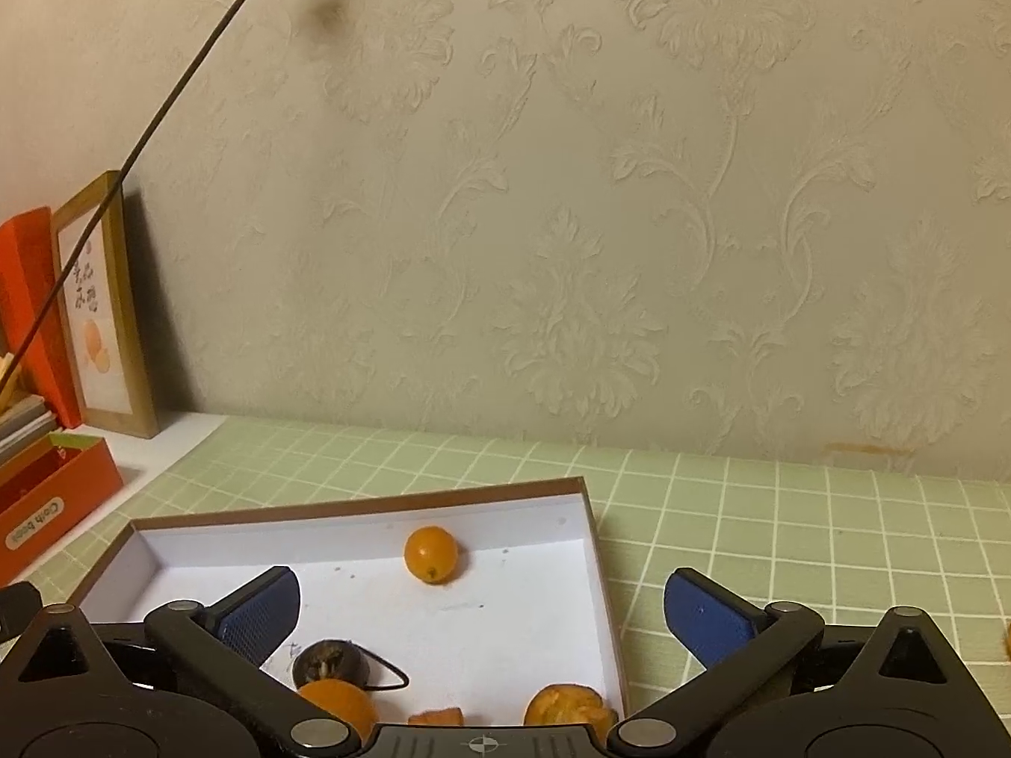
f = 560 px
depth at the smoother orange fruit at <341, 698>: 21 cm.
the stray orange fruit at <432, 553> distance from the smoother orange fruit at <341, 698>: 12 cm.
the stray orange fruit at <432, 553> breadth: 3 cm.
